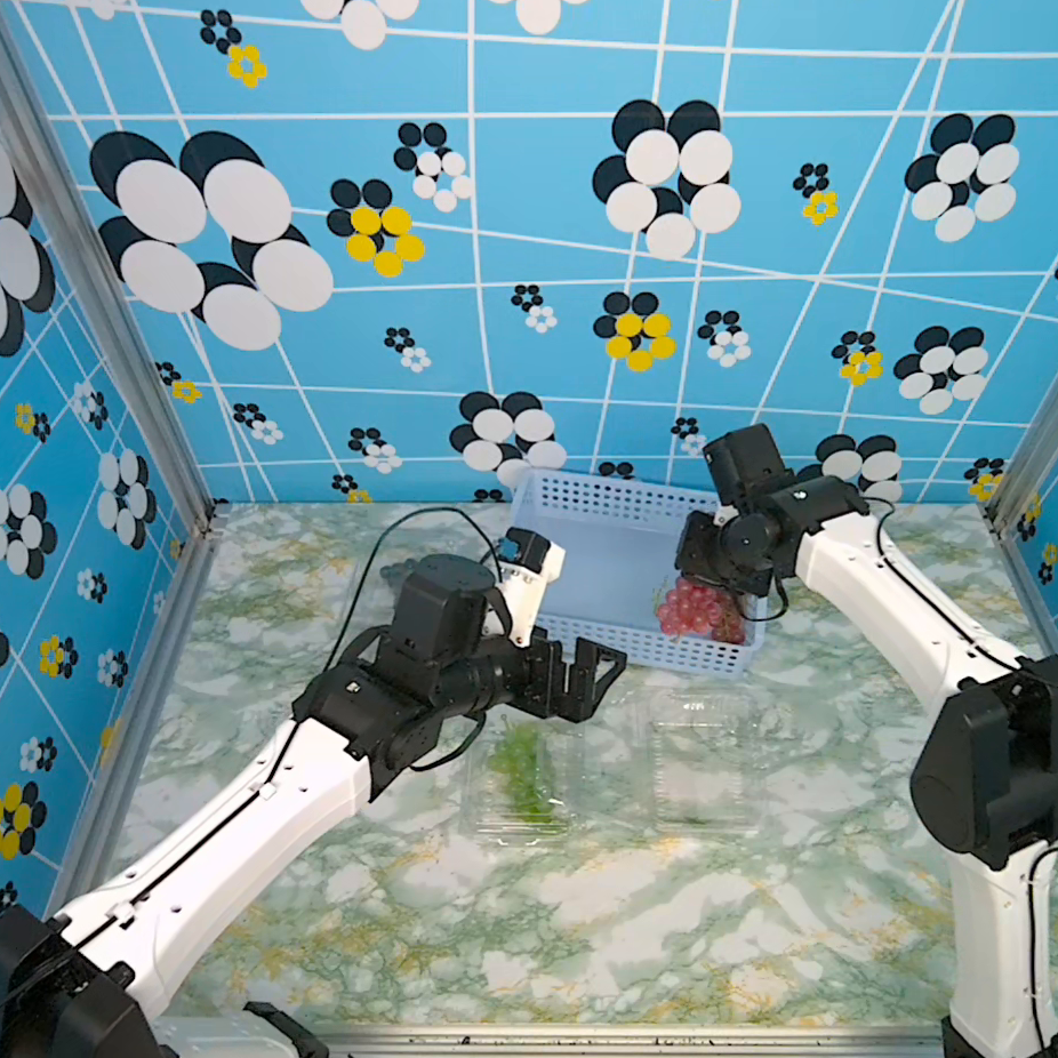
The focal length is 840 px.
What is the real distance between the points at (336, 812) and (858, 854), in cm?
61.9
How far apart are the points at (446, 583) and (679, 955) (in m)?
0.495
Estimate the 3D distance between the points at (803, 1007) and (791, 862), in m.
0.142
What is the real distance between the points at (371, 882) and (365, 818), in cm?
7.2
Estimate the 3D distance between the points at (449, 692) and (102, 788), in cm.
62.6
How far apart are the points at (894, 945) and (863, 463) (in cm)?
65.6
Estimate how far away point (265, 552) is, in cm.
118.7
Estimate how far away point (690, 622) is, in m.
0.927
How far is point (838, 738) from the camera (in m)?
0.994
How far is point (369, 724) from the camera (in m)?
0.546
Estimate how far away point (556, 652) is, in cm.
66.7
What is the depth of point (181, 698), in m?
1.038
